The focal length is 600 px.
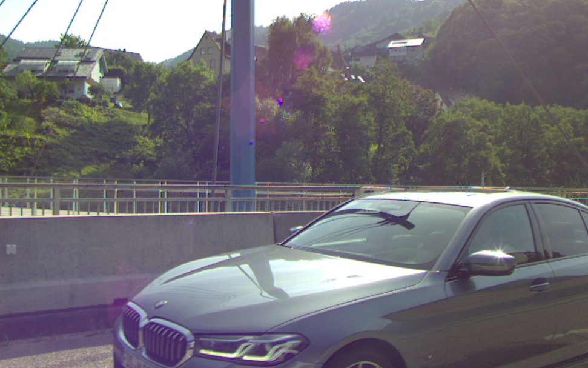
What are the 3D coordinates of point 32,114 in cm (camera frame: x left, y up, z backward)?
(3344, 855, -7274)

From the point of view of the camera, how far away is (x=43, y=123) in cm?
7079

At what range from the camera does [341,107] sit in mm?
68909

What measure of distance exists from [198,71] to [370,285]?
73341mm

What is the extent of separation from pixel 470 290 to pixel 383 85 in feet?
256

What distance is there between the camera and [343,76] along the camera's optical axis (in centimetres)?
7777

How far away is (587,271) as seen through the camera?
184 inches

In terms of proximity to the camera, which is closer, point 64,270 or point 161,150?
point 64,270

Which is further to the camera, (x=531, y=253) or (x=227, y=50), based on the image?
(x=227, y=50)

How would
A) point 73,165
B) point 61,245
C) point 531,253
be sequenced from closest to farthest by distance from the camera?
point 531,253, point 61,245, point 73,165

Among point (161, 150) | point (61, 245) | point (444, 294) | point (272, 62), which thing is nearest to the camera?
point (444, 294)

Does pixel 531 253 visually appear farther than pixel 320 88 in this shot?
No

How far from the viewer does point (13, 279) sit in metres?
5.44

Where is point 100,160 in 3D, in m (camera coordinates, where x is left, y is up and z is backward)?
(22.78, 2.60, -67.97)

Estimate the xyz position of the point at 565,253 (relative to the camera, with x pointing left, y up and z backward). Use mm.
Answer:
(-1766, -441, -4188)

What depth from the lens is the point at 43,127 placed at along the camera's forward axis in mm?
69886

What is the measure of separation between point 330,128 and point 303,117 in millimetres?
4406

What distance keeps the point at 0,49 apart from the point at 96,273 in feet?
215

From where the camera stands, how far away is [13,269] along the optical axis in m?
5.47

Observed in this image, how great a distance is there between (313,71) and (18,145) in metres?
35.1

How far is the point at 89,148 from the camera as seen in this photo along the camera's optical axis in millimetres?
69167

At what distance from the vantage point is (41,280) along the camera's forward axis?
5.60 metres

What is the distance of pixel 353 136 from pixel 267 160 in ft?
69.1
